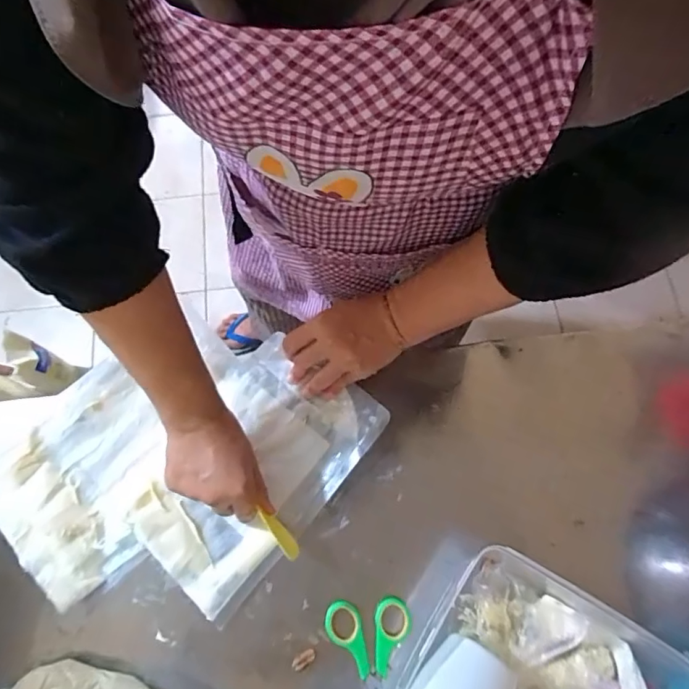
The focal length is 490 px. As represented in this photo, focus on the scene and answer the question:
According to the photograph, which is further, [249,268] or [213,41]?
[249,268]

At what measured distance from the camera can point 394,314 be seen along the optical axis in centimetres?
44.1

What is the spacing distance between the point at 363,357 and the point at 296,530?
18.1cm

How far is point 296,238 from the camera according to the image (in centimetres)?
41.5

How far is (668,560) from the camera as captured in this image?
0.473 meters

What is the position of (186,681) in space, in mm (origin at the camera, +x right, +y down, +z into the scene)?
(-161, 342, 483)

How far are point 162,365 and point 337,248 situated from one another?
171mm

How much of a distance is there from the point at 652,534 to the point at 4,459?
63.6cm

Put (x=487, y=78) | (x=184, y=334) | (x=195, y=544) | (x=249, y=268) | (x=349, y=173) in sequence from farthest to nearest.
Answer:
(x=249, y=268) → (x=195, y=544) → (x=184, y=334) → (x=349, y=173) → (x=487, y=78)

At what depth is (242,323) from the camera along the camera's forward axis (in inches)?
48.89

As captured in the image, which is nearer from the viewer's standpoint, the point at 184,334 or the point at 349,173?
the point at 349,173

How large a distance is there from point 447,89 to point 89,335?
1.344m

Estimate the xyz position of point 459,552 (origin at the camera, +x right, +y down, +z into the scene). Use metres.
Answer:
(0.114, 0.209, 0.497)

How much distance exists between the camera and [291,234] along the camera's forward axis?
413mm

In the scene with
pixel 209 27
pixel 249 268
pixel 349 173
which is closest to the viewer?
pixel 209 27

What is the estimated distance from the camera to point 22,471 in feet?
1.485

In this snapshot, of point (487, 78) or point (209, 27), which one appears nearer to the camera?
point (209, 27)

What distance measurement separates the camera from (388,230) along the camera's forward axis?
38.9cm

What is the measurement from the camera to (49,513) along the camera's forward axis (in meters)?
0.446

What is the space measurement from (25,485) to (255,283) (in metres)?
0.387

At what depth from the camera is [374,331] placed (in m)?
0.439

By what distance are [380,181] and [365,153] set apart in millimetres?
22

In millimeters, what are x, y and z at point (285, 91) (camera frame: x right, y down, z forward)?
(-21, -89, 175)
